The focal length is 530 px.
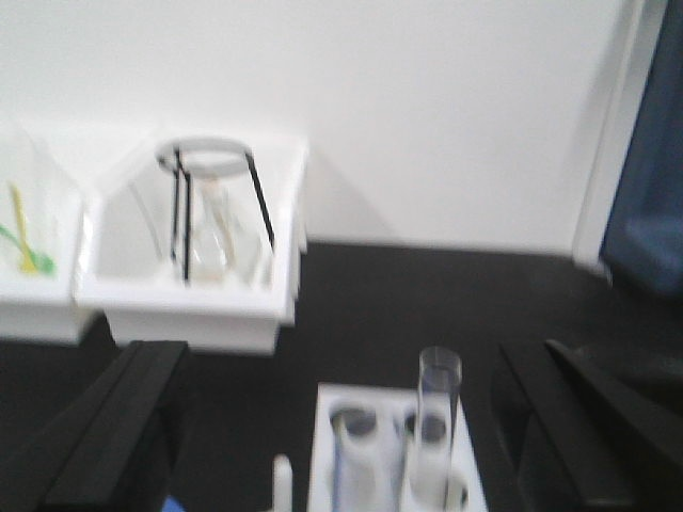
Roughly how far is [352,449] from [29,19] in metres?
0.522

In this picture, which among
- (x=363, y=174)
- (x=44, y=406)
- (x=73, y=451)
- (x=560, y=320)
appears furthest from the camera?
(x=363, y=174)

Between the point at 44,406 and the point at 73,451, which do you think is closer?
the point at 73,451

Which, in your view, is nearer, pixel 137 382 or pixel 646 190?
pixel 137 382

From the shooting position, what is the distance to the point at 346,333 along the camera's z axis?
0.464m

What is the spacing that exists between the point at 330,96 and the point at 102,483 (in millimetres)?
521

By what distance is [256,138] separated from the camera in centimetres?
57.6

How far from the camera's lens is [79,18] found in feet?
1.723

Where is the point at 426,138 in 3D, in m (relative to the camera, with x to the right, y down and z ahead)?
(0.096, -0.112, 0.573)

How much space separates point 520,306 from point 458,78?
0.790ft

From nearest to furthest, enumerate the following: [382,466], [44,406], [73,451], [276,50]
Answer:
[73,451] < [382,466] < [44,406] < [276,50]

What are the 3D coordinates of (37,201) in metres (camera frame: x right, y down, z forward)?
(-0.329, -0.044, 0.582)

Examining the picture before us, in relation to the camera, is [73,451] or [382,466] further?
[382,466]

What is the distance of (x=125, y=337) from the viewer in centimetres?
43.0

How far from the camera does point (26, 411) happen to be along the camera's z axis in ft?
1.207

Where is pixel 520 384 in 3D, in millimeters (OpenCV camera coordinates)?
(31, 25, 91)

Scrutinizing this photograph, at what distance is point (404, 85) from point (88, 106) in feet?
1.105

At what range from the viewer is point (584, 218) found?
0.600m

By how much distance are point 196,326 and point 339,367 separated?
0.118 metres

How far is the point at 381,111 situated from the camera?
1.842ft

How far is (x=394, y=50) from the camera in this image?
0.534 meters

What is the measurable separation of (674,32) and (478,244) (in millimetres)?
283

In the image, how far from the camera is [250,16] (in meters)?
0.522
